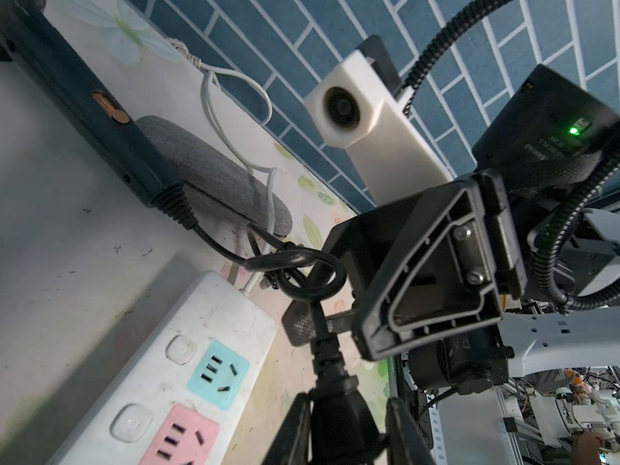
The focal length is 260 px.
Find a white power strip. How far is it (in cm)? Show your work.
Location: (167, 330)
Edges: (126, 364), (228, 445)
Apparent size = √((228 − 126)² + (445 − 364)²) = 130 px
Physical size ≈ 7.8 cm
Depth = focal length × physical size / apparent size = 260 × 7.8 / 130 = 15.6 cm
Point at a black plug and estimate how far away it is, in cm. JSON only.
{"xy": [337, 396], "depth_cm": 9.0}
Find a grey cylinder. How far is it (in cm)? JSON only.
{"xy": [204, 173], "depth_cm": 22.6}
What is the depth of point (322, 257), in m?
0.128
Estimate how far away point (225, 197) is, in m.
0.236
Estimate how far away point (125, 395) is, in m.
0.138
